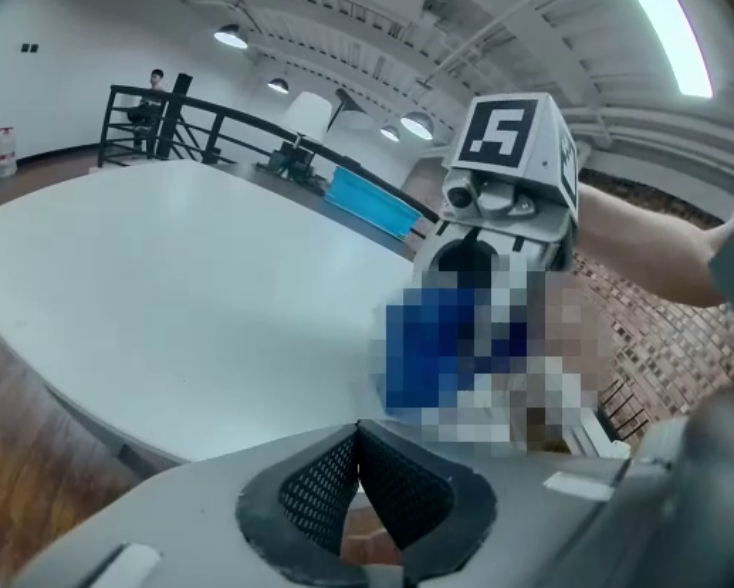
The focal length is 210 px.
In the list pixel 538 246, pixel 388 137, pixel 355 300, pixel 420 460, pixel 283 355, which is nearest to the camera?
pixel 420 460

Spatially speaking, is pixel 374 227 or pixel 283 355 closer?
pixel 283 355

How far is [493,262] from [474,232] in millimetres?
29

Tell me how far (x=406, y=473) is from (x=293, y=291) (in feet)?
0.721

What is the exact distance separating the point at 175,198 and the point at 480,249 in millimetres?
432

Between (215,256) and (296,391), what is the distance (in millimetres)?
186

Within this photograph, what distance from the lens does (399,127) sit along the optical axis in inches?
151.88

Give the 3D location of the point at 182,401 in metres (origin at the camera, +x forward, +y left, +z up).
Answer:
(0.096, 0.114, -0.066)

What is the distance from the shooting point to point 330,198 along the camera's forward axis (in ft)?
2.645

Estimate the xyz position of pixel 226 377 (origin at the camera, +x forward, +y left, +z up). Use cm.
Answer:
(12.7, 9.9, -5.9)

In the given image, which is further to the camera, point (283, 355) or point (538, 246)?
point (283, 355)

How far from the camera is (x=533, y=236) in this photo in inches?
4.77

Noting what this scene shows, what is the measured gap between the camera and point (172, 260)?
0.173 meters

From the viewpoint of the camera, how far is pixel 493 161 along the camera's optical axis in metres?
0.126

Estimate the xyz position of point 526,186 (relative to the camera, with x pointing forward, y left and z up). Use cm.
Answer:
(11.8, -10.5, 7.1)

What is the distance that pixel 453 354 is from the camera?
0.121 m

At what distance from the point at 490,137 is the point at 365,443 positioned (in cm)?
21.3

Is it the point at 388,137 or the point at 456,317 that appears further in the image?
the point at 388,137

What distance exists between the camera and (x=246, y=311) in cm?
18.3

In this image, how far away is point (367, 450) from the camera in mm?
91

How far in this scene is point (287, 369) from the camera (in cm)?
16.1

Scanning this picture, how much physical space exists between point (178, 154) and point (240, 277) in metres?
4.083

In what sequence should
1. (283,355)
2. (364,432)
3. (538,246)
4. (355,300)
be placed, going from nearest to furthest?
(364,432) → (538,246) → (283,355) → (355,300)
